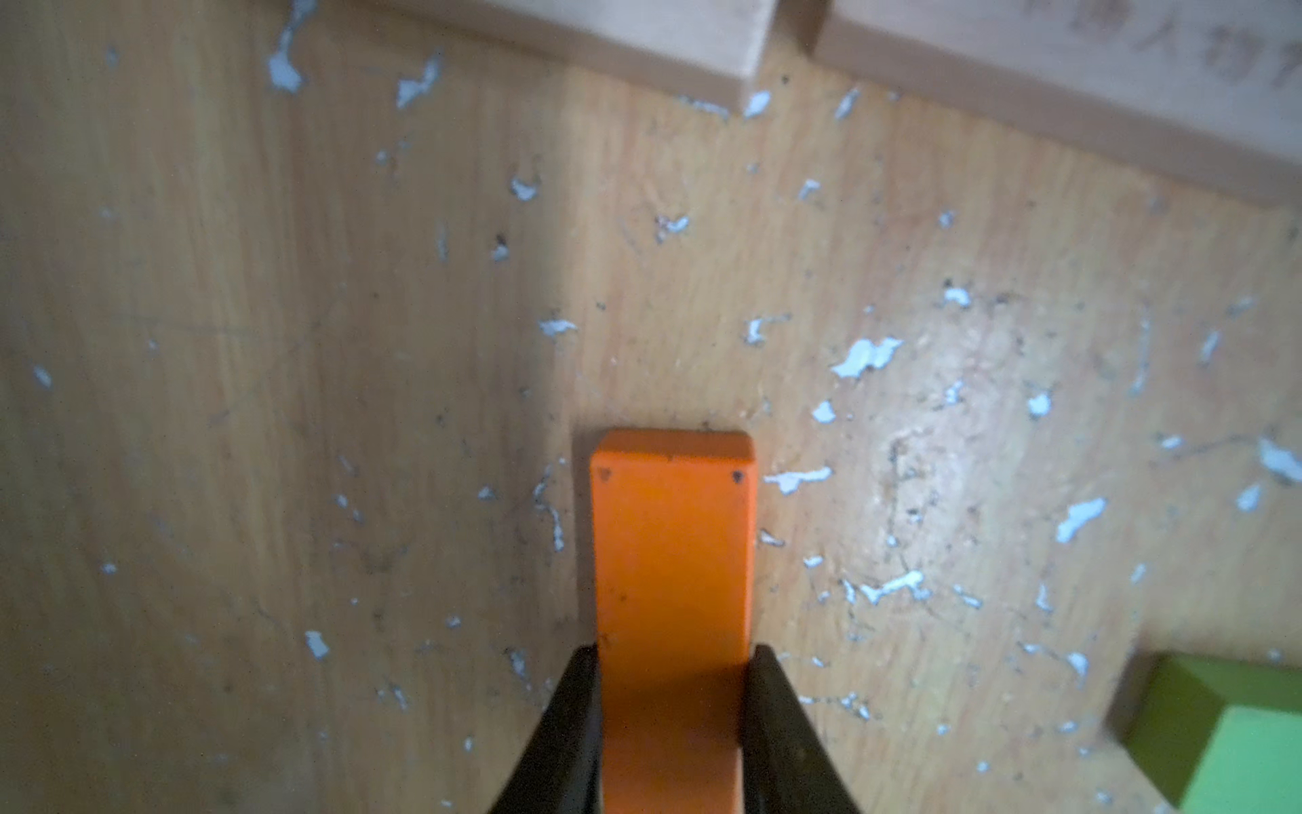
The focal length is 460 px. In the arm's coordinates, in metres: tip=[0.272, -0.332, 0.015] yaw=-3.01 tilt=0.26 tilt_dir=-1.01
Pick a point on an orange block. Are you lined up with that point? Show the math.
Orange block: at (673, 564)
Where the gripper would land: (666, 670)
Error right in the image ≈ 0.002 m
Error up in the image ≈ 0.029 m
Image right, in the arm's axes = (cos(yaw), sin(yaw)) = (cos(-3.01), sin(-3.01)) = (-0.991, -0.131)
Image up, in the arm's axes = (-sin(yaw), cos(yaw)) = (0.131, -0.991)
Move = error right * image right + error up * image up = 0.002 * (-0.991, -0.131) + 0.029 * (0.131, -0.991) = (0.002, -0.029) m
Target = tip + move = (0.272, -0.332) + (0.002, -0.029) = (0.274, -0.361) m
Distance to move = sqrt(0.002^2 + (-0.029)^2) = 0.029 m
Lined up (within 0.02 m)? 0.029 >= 0.02, so no
